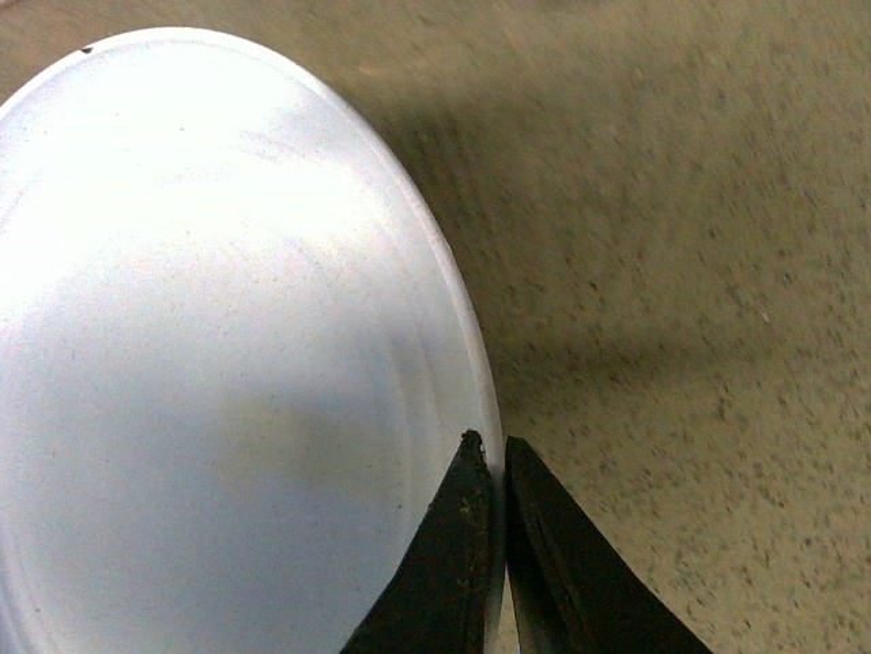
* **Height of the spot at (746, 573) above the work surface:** 0 cm
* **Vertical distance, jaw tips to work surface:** 12 cm
